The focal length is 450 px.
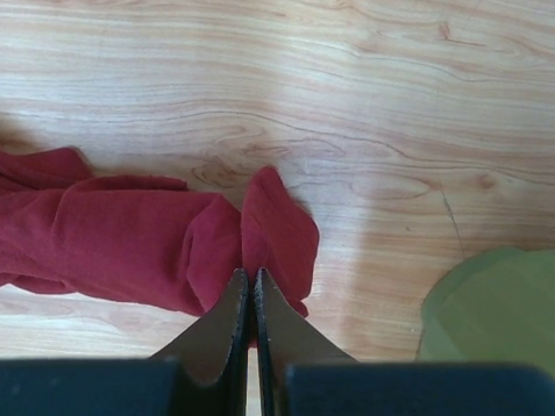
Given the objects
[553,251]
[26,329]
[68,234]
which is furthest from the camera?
[26,329]

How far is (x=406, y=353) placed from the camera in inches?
11.10

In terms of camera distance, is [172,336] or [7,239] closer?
[7,239]

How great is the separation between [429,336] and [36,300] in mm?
228

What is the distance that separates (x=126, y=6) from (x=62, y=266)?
134 millimetres

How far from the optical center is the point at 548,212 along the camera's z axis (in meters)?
0.258

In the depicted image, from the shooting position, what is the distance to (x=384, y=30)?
0.751ft

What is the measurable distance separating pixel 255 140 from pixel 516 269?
0.145m

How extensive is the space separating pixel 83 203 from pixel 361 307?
6.58 inches

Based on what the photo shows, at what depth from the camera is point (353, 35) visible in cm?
22.9

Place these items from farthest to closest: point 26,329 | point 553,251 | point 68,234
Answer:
1. point 26,329
2. point 553,251
3. point 68,234

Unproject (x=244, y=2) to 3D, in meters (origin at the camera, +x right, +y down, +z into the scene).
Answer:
(-0.016, -0.101, 0.223)

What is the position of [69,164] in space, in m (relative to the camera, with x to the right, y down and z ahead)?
(-0.112, -0.024, 0.238)

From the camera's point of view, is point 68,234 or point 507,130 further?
point 507,130

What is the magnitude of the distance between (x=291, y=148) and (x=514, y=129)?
0.391 ft

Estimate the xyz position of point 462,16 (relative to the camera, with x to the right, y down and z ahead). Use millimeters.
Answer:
(92, -95, 228)

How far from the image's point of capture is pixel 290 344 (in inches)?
3.34

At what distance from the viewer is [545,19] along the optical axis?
0.230m

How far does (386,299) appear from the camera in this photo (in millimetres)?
270

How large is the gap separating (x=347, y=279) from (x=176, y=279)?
0.102m

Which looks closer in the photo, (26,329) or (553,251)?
(553,251)

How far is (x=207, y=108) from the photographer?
23.7 centimetres

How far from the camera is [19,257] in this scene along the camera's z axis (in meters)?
0.221
